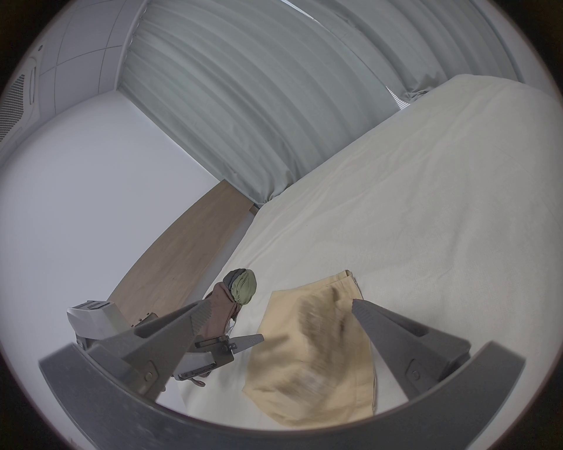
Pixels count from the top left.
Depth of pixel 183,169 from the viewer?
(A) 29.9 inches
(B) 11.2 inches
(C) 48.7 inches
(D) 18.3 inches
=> (C) 48.7 inches
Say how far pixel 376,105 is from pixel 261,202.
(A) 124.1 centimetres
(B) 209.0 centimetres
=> (A) 124.1 centimetres
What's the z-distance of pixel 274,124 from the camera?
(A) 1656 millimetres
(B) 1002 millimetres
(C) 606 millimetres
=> (B) 1002 millimetres
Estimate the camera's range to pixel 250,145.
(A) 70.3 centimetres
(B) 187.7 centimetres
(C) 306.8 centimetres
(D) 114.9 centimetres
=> (D) 114.9 centimetres
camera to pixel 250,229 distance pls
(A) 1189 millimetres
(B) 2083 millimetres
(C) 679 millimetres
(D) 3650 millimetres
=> (A) 1189 millimetres
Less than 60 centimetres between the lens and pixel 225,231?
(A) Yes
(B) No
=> (B) No
